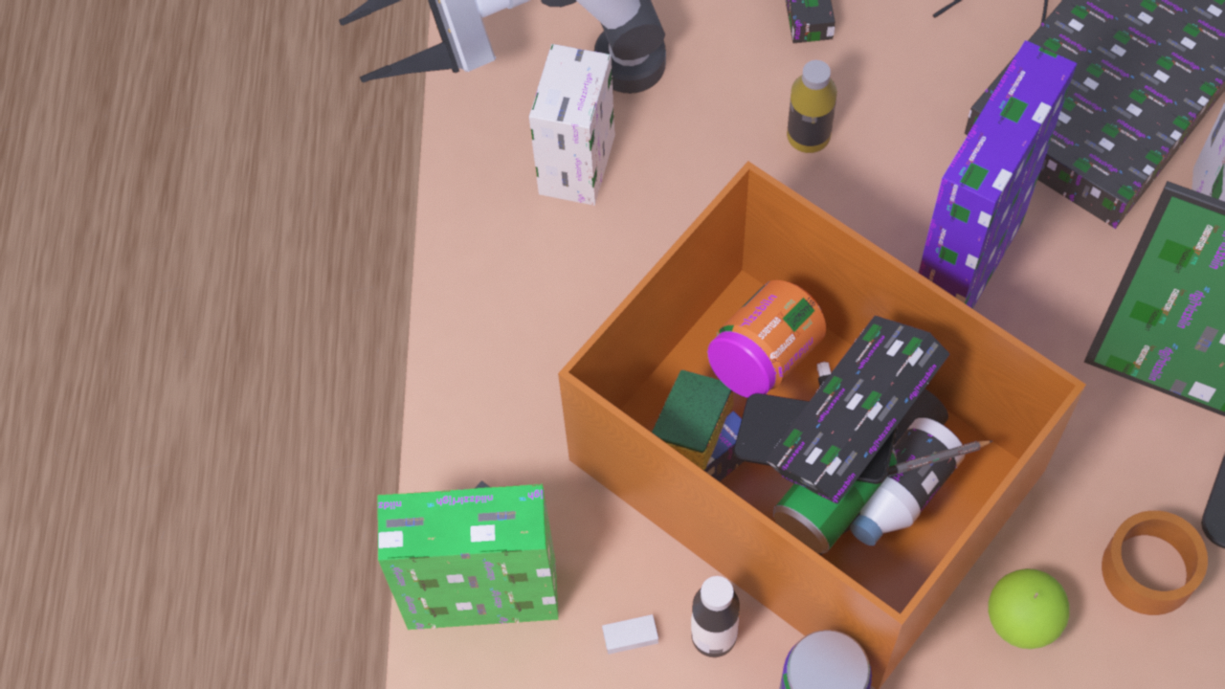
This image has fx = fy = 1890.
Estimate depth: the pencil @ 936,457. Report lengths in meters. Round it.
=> 1.9 m
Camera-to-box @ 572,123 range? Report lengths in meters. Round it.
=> 2.0 m
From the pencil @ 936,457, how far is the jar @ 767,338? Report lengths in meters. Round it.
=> 0.2 m
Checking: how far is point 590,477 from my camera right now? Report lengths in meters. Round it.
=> 2.0 m
